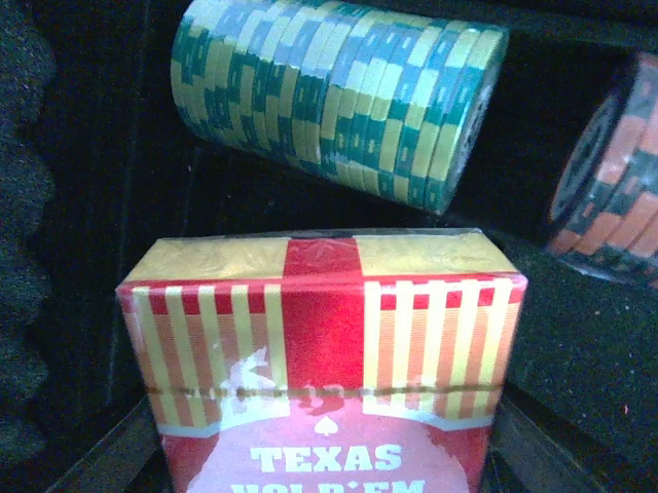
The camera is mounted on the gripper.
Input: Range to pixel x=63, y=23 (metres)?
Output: Roughly 0.104 metres.
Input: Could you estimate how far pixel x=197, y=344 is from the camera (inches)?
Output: Maybe 2.6 inches.
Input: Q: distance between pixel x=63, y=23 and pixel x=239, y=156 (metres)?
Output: About 0.056 metres, straight-line.
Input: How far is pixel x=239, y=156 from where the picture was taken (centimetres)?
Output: Estimated at 11.6 centimetres.
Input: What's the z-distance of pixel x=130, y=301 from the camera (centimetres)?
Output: Estimated at 6.3 centimetres.
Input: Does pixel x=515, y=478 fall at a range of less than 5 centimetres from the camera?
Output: no
